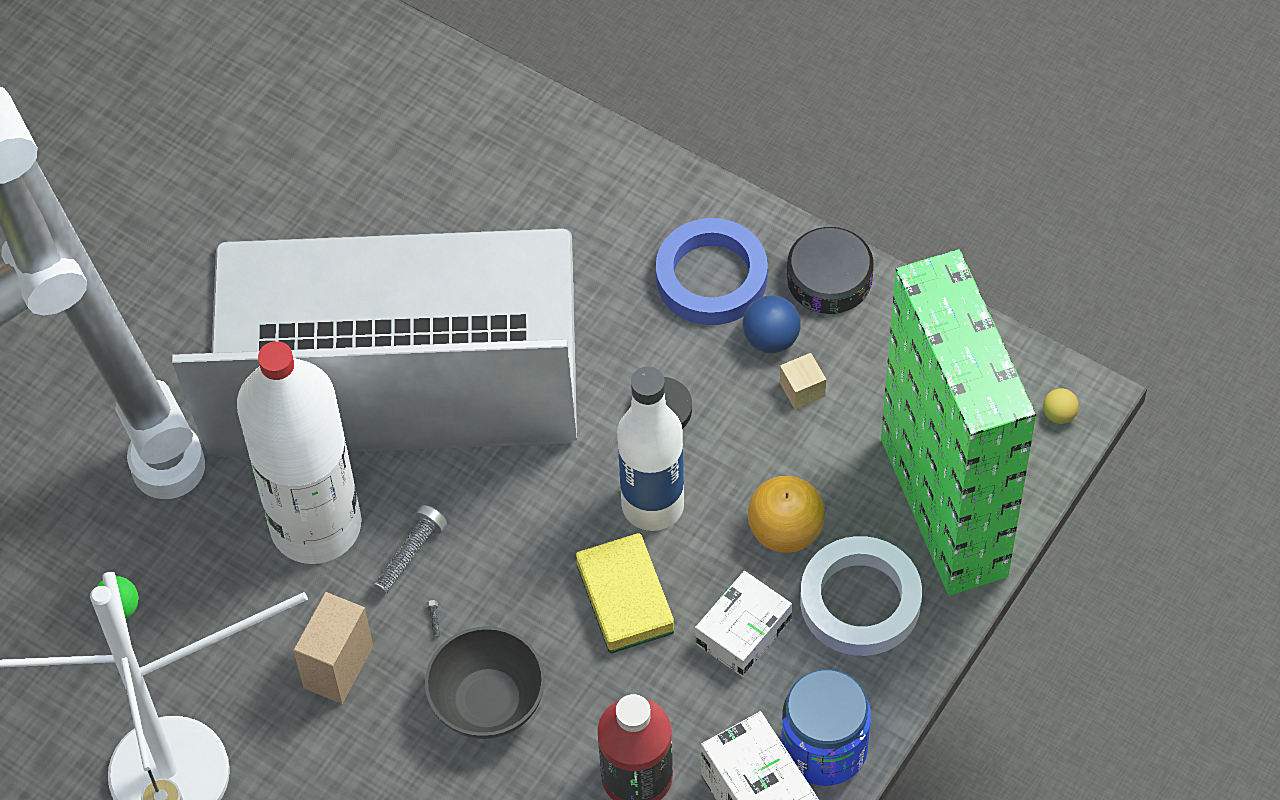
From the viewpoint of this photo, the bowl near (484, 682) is 292 cm away.
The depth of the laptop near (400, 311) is 311 cm.
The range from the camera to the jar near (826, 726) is 279 cm.
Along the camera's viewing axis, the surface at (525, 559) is 299 cm out.
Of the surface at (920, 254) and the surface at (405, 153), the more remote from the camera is the surface at (920, 254).
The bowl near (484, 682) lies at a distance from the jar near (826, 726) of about 34 cm.
